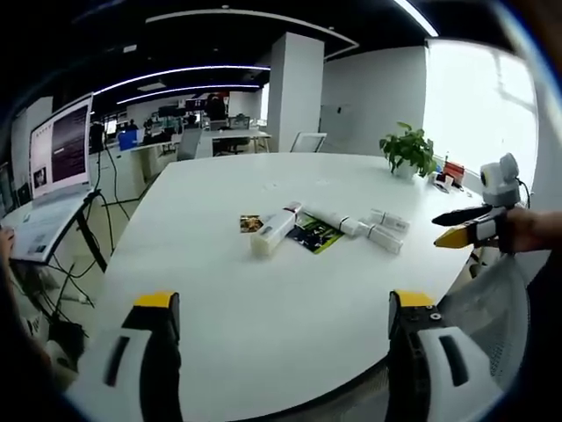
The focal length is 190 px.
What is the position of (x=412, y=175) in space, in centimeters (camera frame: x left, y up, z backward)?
(-79.2, 21.5, -93.6)

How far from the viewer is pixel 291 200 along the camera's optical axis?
22.19 inches

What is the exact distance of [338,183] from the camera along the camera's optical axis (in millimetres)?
736

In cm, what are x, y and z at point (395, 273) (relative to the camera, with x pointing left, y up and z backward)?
(-21.8, -12.5, -30.2)

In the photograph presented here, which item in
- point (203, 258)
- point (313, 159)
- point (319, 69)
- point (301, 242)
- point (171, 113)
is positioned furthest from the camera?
point (171, 113)

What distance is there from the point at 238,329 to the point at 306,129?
3173 millimetres

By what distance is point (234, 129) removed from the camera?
138.65 inches

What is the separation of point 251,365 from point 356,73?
379.7cm

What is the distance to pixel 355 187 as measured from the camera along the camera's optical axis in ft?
2.326

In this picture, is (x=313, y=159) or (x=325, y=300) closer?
(x=325, y=300)

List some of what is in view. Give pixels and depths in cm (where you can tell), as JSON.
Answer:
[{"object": "red band", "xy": [288, 212]}, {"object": "white table", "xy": [263, 299], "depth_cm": 25.7}, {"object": "slimmer white tube", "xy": [332, 220], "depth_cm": 43.1}, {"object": "small brown packet", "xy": [251, 223], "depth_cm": 43.5}, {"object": "green packet", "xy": [312, 234], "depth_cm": 40.7}, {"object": "potted plant", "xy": [407, 151], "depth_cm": 83.3}]

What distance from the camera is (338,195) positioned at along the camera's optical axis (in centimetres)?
61.7

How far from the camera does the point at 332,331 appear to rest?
8.20 inches

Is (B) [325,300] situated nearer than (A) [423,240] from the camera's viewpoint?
Yes

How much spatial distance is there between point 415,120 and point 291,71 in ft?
6.572

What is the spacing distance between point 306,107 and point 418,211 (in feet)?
9.069

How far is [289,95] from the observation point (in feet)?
8.259

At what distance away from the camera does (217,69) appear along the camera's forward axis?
13.639 feet
